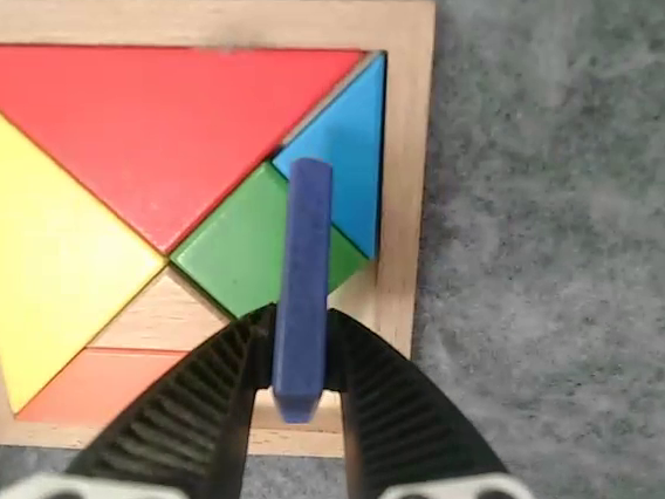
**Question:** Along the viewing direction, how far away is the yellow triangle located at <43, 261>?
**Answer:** The yellow triangle located at <43, 261> sits 135 millimetres from the camera.

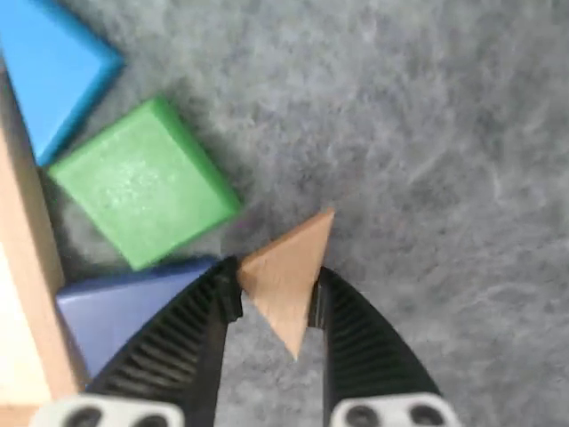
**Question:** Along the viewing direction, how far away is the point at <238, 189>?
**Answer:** The point at <238, 189> sits 116 millimetres from the camera.

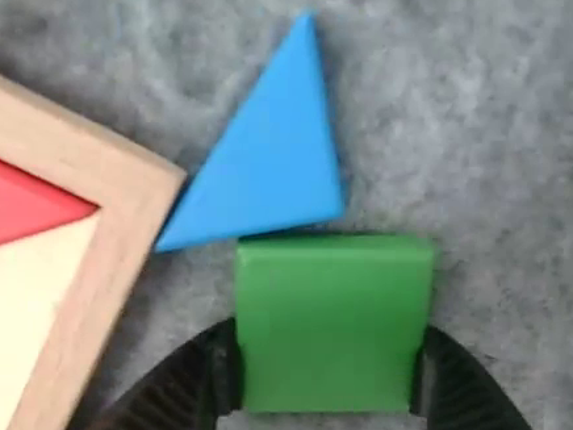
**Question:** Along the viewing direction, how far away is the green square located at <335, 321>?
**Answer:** The green square located at <335, 321> sits 109 millimetres from the camera.

